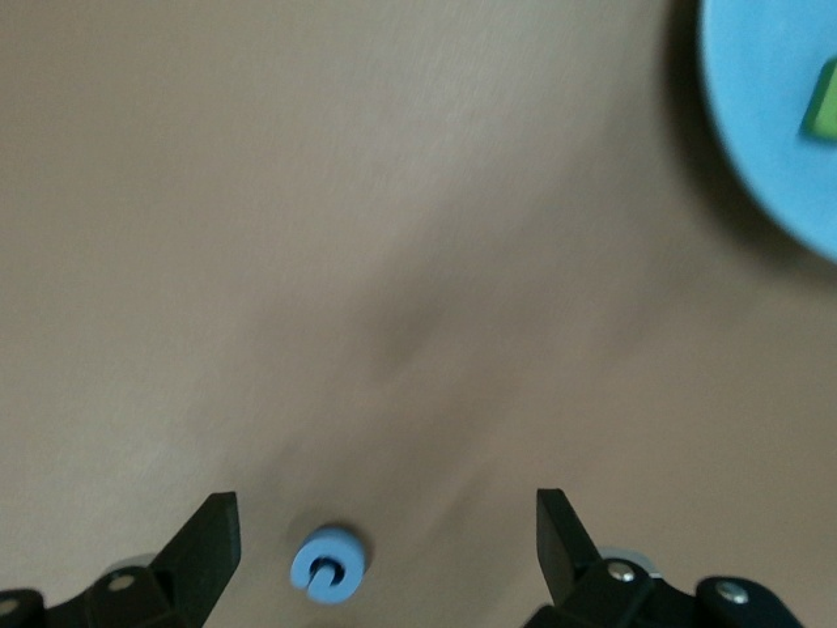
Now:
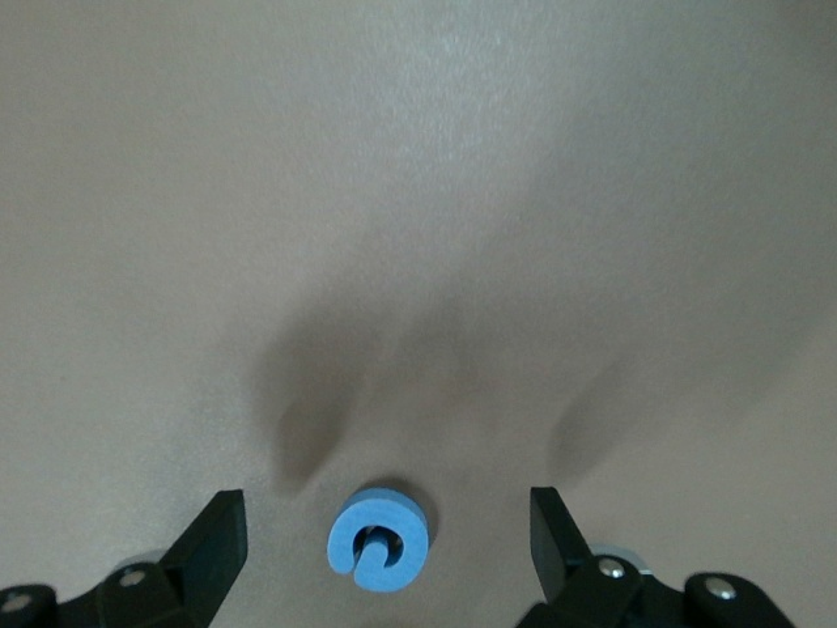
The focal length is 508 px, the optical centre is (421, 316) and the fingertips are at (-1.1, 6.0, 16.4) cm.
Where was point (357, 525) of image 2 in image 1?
[313, 556]
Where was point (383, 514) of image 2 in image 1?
[333, 550]
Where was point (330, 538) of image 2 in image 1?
[293, 562]
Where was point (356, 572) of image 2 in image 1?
[309, 588]
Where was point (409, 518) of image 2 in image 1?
[352, 553]
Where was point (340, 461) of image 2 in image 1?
[307, 506]
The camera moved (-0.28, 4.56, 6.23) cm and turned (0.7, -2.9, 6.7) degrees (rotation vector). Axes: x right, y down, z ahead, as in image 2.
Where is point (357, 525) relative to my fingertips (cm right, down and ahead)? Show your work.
Match in image 1: (313, 556)
Lens distortion: small
Corrected for the turn = (313, 556) rotated by (-0.7, 2.9, -6.7) degrees = (368, 571)
Parallax in y = 571 - 525 = 46 px
Pixels from centre = 571 - 316 = 255 px
Depth = (focal length * move down - pixels from centre * move ahead) / parallax = (508 * 4.56 - 255 * 6.23) / 46 = (2316.48 - 1588.65) / 46 = 727.83 / 46 = 15.8 cm
Right of the camera = (x - centre x) * depth / focal length = (357 - 421) * 15.8 / 508 = -2.0 cm
Down from the camera = (y - centre y) * depth / focal length = (525 - 316) * 15.8 / 508 = 6.5 cm
Offset = (right, down, depth) - fingertips = (-2.0, 6.5, 15.8) - (-1.1, 6.0, 16.4) = (-0.9, 0.5, -0.6) cm
Between the fingers? yes
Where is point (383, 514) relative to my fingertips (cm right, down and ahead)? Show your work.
Match in image 1: (333, 550)
Lens distortion: small
Corrected for the turn = (333, 550) rotated by (-0.7, 2.9, -6.7) degrees = (387, 563)
Parallax in y = 563 - 514 = 49 px
Pixels from centre = 563 - 316 = 247 px
Depth = (focal length * move down - pixels from centre * move ahead) / parallax = (508 * 4.56 - 247 * 6.23) / 49 = (2316.48 - 1538.81) / 49 = 777.67 / 49 = 15.9 cm
Right of the camera = (x - centre x) * depth / focal length = (383 - 421) * 15.9 / 508 = -1.2 cm
Down from the camera = (y - centre y) * depth / focal length = (514 - 316) * 15.9 / 508 = 6.2 cm
Offset = (right, down, depth) - fingertips = (-1.2, 6.2, 15.9) - (-1.1, 6.0, 16.4) = (-0.1, 0.2, -0.5) cm
Between the fingers? yes
